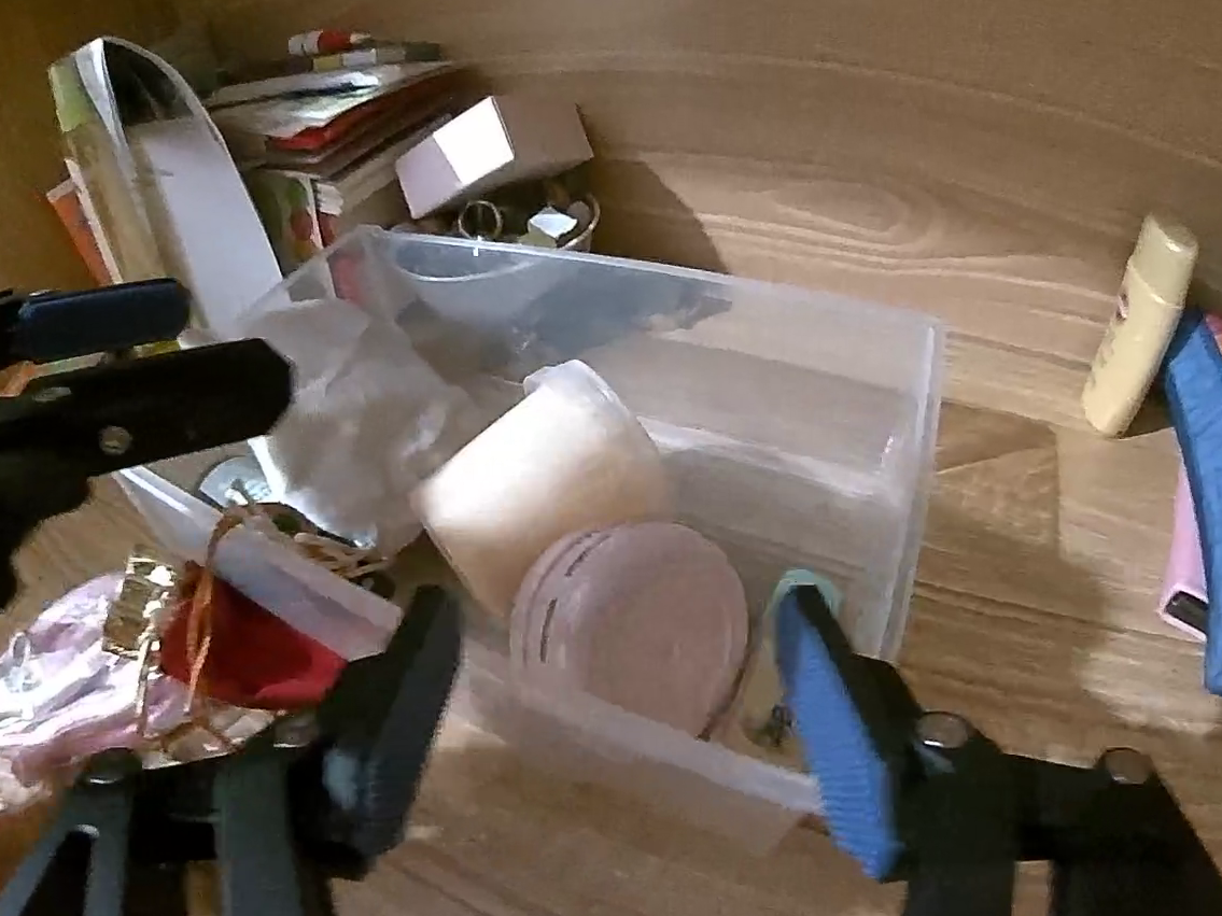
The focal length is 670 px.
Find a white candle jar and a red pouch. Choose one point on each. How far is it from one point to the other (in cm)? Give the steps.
White candle jar: at (539, 475), depth ≈ 18.5 cm
Red pouch: at (249, 647), depth ≈ 20.1 cm
Offset across the image ≈ 12.4 cm
Depth offset = 20.1 − 18.5 = 1.6 cm
Distance = √(offset across the image² + depth offset²) = √(12.4² + 1.6²) = 12.5 cm
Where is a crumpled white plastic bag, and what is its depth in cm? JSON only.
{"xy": [367, 410], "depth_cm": 21.4}
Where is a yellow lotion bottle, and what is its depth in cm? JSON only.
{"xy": [1142, 324], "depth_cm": 20.5}
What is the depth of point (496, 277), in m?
0.27
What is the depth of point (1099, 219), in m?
0.23
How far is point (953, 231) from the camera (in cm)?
27.4
